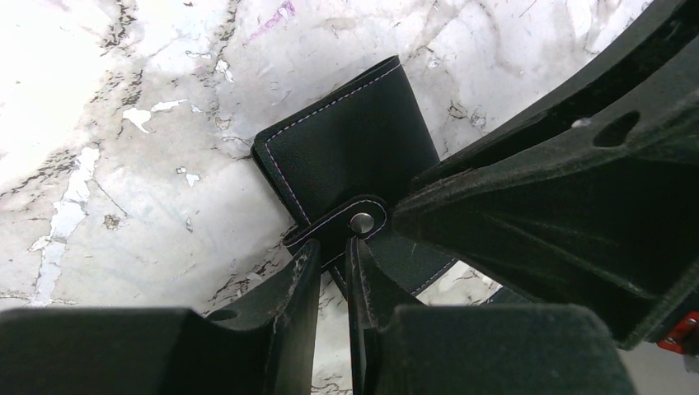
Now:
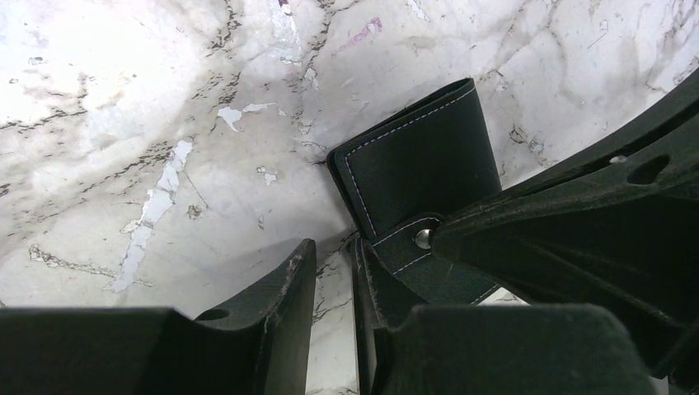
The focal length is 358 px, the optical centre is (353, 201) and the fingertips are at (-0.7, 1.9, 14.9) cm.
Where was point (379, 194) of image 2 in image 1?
[307, 180]
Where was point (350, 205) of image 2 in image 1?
[279, 194]
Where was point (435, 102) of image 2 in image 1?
[358, 81]
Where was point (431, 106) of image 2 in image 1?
[354, 85]
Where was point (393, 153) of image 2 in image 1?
[318, 136]
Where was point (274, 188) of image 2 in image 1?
[198, 188]
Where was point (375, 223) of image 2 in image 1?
[307, 210]
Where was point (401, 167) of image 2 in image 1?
[328, 153]
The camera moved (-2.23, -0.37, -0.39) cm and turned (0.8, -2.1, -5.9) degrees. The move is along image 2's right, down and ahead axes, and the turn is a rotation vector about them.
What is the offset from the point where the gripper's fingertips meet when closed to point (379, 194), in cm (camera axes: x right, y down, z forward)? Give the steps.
Same point in image 1: (307, 180)
Lens distortion: small
With the camera's turn undone = (307, 180) rotated by (-0.8, 2.1, 5.9) degrees = (322, 181)
Shift in x = 322 - 379 = -57 px
Pixels from centre = 322 - 353 = -31 px
Depth = (focal length * move right - pixels from centre * move ahead) / shift = (358 * (-2.23) - (-31) * (-0.39)) / (-57) = (-798.34 - 12.09) / (-57) = -810.43 / (-57) = 14.2 cm
Right of the camera = (x - centre x) * depth / focal length = (379 - 353) * 14.2 / 358 = 1.0 cm
Down from the camera = (y - centre y) * depth / focal length = (194 - 201) * 14.2 / 358 = -0.3 cm
Offset = (right, down, depth) - fingertips = (1.0, -0.3, 14.2) - (-0.7, 1.9, 14.9) = (1.7, -2.2, -0.7) cm
If I closed now, would that point be between the fingertips? no
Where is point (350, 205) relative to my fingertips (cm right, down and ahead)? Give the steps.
Same point in image 1: (279, 194)
Lens distortion: small
With the camera's turn undone = (279, 194) rotated by (-0.8, 2.1, 5.9) degrees = (293, 192)
Shift in x = 293 - 350 = -57 px
Pixels from centre = 293 - 353 = -60 px
Depth = (focal length * move right - pixels from centre * move ahead) / shift = (358 * (-2.23) - (-60) * (-0.39)) / (-57) = (-798.34 - 23.4) / (-57) = -821.74 / (-57) = 14.4 cm
Right of the camera = (x - centre x) * depth / focal length = (350 - 353) * 14.4 / 358 = -0.1 cm
Down from the camera = (y - centre y) * depth / focal length = (205 - 201) * 14.4 / 358 = 0.2 cm
Offset = (right, down, depth) - fingertips = (-0.1, 0.2, 14.4) - (-0.7, 1.9, 14.9) = (0.6, -1.7, -0.5) cm
If I closed now, would that point be between the fingertips? maybe
